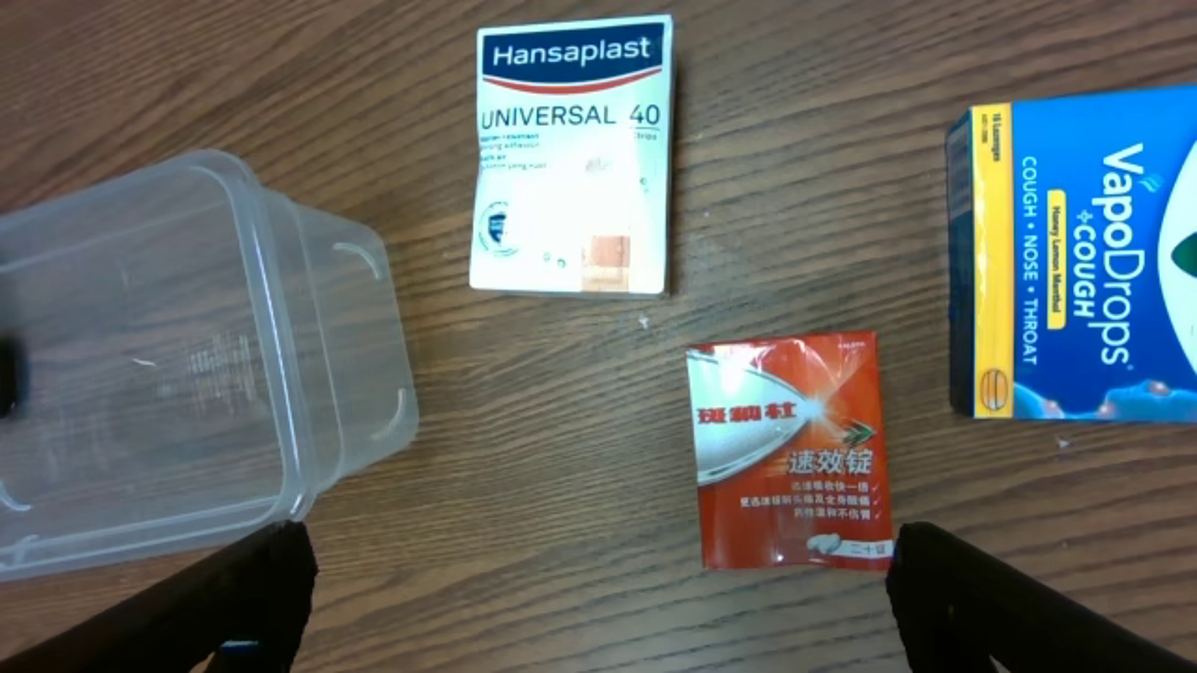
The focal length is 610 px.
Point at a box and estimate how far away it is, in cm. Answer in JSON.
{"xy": [1070, 167], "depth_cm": 20.5}
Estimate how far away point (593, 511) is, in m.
0.277
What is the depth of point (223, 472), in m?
0.324
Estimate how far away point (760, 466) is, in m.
0.229
